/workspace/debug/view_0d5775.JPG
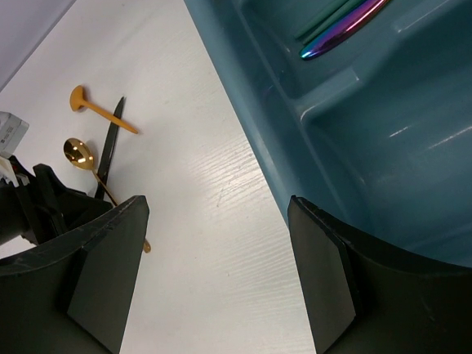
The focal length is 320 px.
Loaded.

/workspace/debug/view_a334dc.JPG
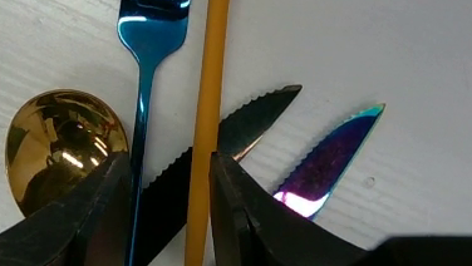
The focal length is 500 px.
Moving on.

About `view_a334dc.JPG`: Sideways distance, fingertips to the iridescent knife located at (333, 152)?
The horizontal offset in the image from the tool tip to the iridescent knife located at (333, 152) is 2.3 inches to the right.

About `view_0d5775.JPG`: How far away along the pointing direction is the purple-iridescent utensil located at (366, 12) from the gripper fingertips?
Only counting the approach direction, the purple-iridescent utensil located at (366, 12) is forward of the fingertip plane by 6.7 inches.

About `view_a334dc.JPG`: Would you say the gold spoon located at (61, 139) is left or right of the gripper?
For alignment with the gold spoon located at (61, 139), the direction of travel is left.

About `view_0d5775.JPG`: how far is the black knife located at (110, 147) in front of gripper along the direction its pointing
Moving straight along its axis, the tool tip reaches the level of the black knife located at (110, 147) after 8.5 inches.

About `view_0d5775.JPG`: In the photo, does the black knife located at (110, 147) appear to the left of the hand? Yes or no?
yes

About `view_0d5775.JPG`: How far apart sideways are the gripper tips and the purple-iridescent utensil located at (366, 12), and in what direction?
The left-right offset of the purple-iridescent utensil located at (366, 12) with respect to the end effector is 4.6 inches to the right.

